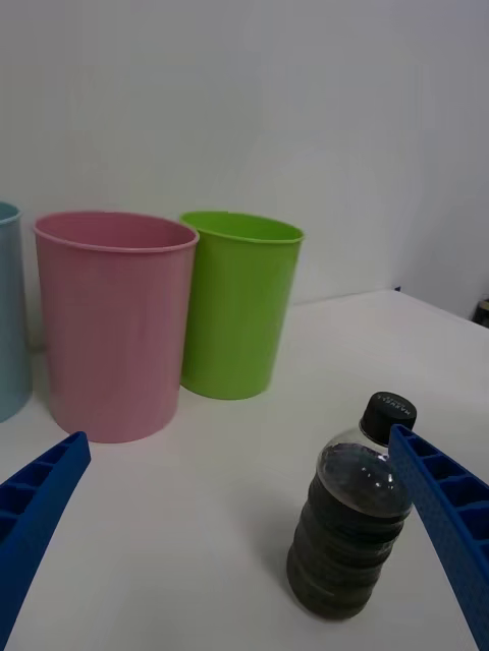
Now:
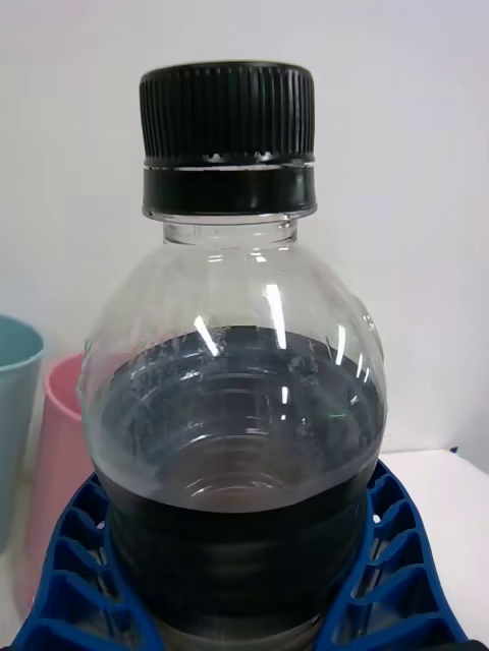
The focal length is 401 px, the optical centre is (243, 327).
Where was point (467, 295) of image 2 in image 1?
[395, 136]
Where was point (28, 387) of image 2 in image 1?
[15, 243]
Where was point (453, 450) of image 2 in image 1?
[397, 289]
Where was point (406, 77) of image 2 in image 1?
out of view
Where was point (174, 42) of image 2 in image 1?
out of view
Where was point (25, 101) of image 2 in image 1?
out of view
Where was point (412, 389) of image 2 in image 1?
[354, 233]
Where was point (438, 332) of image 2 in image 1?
[372, 175]
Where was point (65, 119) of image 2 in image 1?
out of view
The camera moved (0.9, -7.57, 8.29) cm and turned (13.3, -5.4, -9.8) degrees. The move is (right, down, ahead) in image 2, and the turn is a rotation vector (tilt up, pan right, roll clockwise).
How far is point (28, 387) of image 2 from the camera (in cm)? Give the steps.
Match in image 1: (15, 243)
Lens distortion: small
With the camera's turn undone = (15, 243) rotated by (-13.3, 5.4, 9.8) degrees = (77, 307)
Disparity in y = 307 - 387 = -80 px
Pixels from centre = 307 - 327 = -20 px
Depth = (focal length · move down - pixels from centre · move ahead) / disparity = (401 · (-7.57) - (-20) · 8.29) / (-80) = (-3035.57 - (-165.8)) / (-80) = -2869.77 / (-80) = 35.9 cm
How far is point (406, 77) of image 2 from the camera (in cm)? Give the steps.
Match in image 1: out of view, so can't triangulate
Depth ≈ 55.2 cm
